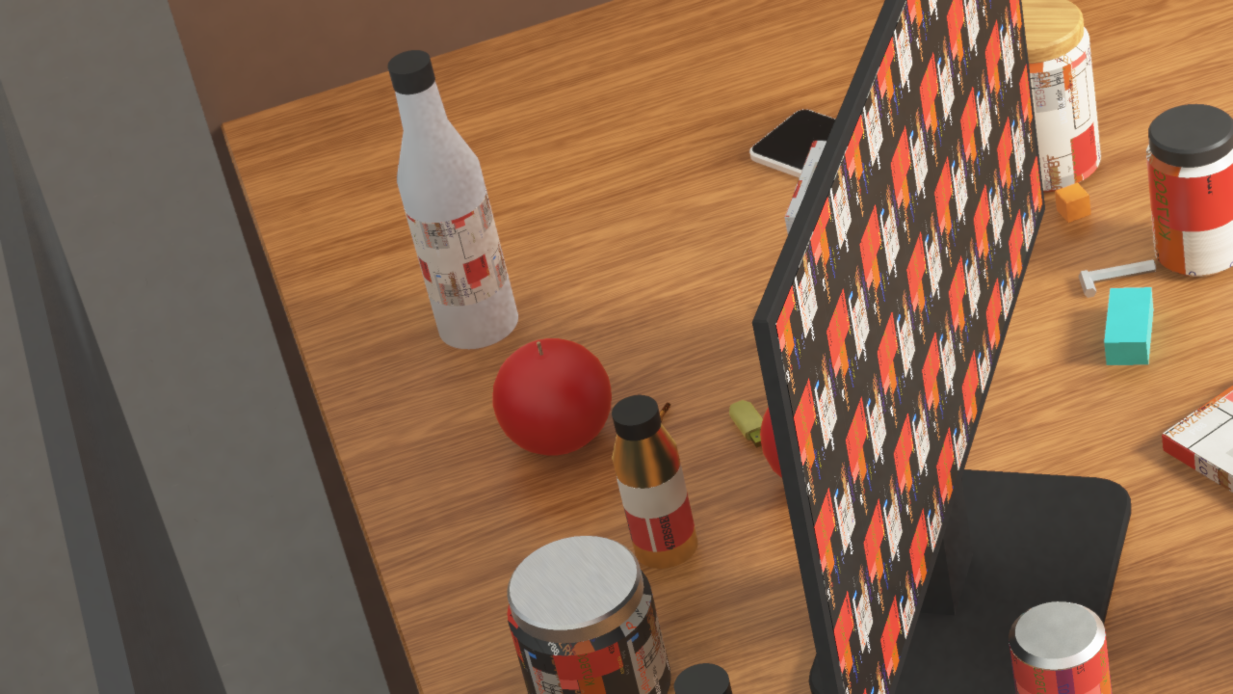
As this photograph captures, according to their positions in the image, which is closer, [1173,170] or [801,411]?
[801,411]

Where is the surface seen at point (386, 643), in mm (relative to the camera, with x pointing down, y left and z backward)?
(284, 220, -2821)

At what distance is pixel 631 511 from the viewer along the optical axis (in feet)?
6.23

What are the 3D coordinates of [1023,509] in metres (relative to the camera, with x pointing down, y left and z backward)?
(0.104, -0.261, -1.889)

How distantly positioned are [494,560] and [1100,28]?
71.1 centimetres

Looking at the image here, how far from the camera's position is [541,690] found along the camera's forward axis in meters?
1.79

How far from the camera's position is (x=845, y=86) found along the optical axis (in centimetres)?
232.8

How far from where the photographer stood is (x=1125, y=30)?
231.8cm

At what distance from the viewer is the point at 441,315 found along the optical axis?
84.15 inches

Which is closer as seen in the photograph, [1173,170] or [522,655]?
[522,655]

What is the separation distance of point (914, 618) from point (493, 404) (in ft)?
1.42

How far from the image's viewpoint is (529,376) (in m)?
1.99

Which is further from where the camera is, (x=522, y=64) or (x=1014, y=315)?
(x=522, y=64)

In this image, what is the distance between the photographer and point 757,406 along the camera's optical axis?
2.04 metres

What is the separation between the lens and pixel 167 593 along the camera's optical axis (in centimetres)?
236.6

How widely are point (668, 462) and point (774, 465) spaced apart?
0.301 ft

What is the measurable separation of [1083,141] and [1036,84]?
0.224ft
